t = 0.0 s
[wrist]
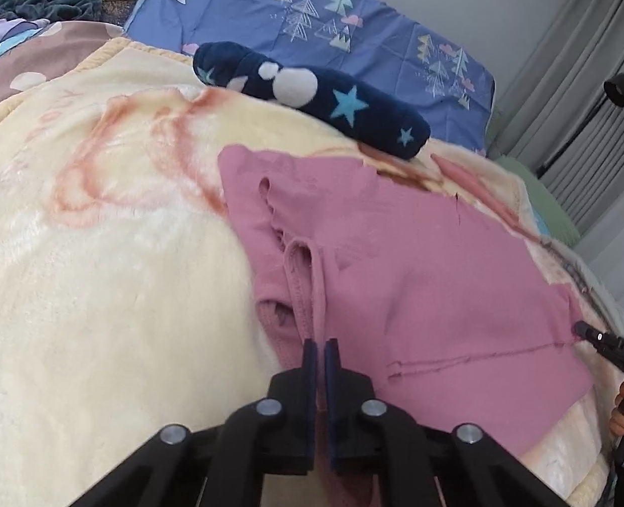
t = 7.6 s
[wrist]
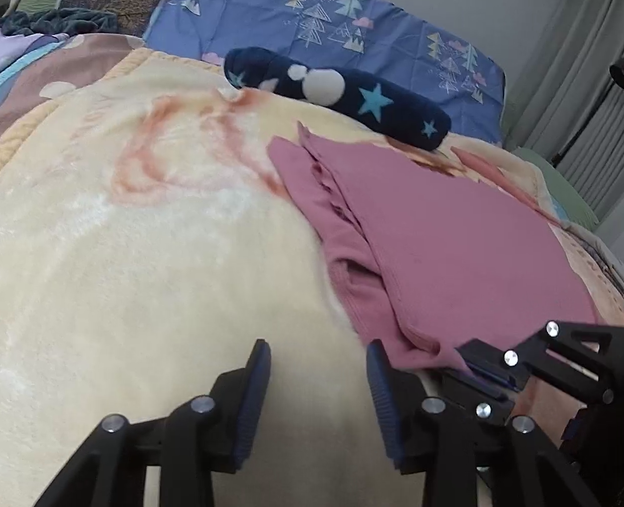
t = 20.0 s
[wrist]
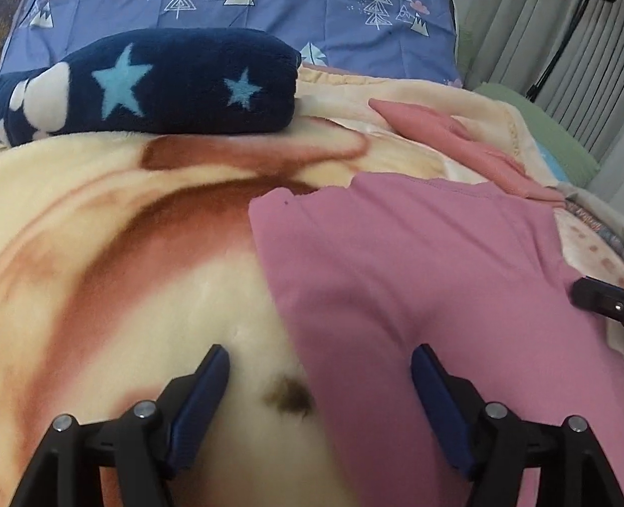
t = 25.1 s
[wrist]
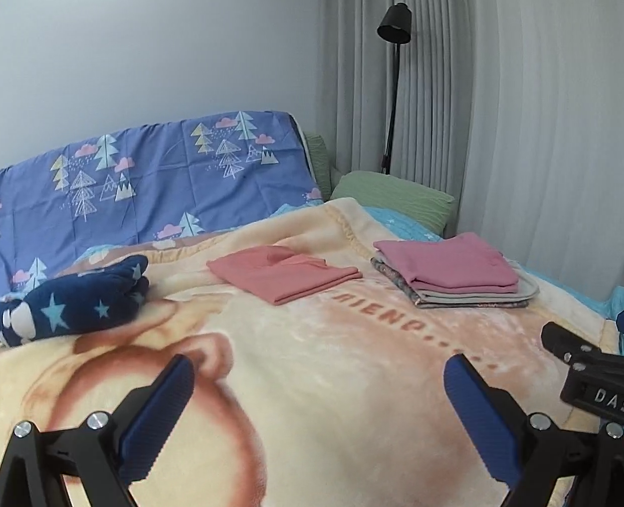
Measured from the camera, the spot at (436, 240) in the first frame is 29.0 centimeters away.
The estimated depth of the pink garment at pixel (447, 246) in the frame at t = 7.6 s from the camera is 24.3 centimeters.
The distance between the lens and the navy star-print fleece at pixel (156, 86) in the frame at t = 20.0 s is 17.2 centimeters.
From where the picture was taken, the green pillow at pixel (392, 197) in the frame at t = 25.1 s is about 109.2 centimeters away.
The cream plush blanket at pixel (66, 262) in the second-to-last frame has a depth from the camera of 11.3 centimeters.
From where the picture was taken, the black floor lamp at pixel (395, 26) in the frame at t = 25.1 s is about 84.4 centimeters away.
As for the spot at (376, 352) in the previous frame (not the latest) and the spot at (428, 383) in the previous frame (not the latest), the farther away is the spot at (376, 352) in the previous frame (not the latest).
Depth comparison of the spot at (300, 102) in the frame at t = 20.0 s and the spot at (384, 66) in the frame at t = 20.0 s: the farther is the spot at (384, 66) in the frame at t = 20.0 s.
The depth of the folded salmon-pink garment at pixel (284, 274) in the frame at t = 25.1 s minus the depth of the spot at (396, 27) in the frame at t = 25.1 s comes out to -28.3 centimeters.
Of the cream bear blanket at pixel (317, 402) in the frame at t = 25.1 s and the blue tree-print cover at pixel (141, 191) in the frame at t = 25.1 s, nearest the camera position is the cream bear blanket.
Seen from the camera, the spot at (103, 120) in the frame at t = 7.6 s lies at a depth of 24.5 centimeters.
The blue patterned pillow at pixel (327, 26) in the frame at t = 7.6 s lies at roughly 88.0 centimeters from the camera.
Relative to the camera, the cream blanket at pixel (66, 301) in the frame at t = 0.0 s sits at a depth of 11.5 centimeters.
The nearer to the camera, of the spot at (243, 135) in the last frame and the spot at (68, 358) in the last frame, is the spot at (68, 358) in the last frame.
